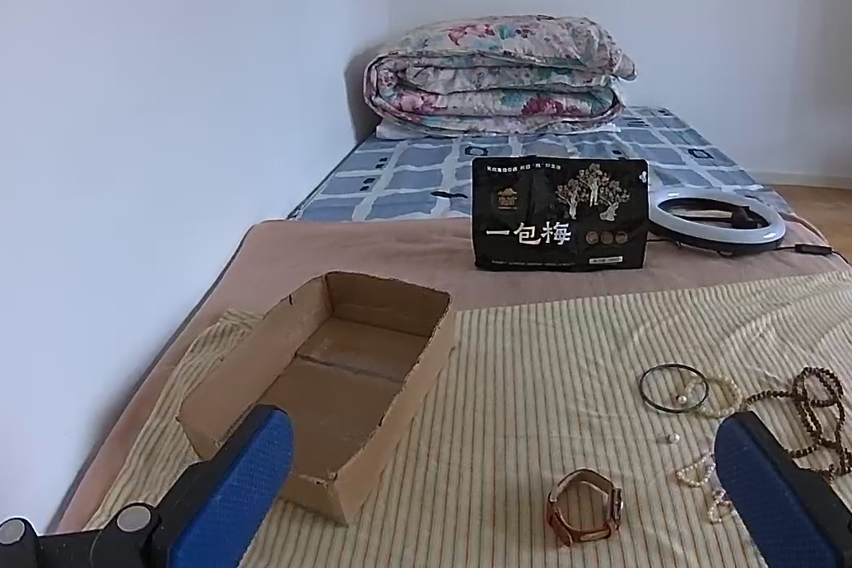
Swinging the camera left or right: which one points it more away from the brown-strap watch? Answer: Left.
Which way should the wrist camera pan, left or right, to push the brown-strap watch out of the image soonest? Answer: Left.
